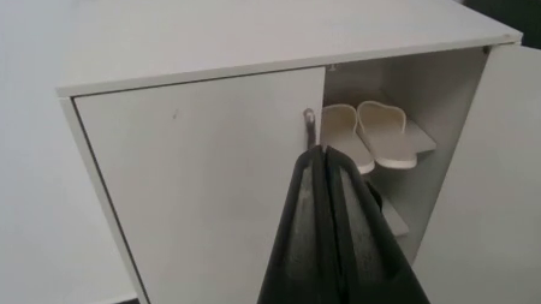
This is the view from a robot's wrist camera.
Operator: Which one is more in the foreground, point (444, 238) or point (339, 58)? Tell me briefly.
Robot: Looks like point (339, 58).
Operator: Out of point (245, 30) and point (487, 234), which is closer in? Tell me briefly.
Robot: Point (245, 30) is nearer the lens.
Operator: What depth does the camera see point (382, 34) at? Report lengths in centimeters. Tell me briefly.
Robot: I'd say 44.5 centimeters.
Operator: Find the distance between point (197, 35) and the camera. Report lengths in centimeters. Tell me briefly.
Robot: Estimated at 44.0 centimeters.
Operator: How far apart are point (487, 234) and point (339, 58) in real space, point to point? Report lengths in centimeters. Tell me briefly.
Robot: That's roughly 43.2 centimeters.
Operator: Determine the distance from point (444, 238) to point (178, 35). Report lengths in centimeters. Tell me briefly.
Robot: 54.2 centimeters
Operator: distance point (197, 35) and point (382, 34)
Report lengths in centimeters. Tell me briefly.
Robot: Just about 20.5 centimeters.
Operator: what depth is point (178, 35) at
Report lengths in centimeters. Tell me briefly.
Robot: Roughly 43.9 centimeters from the viewpoint.
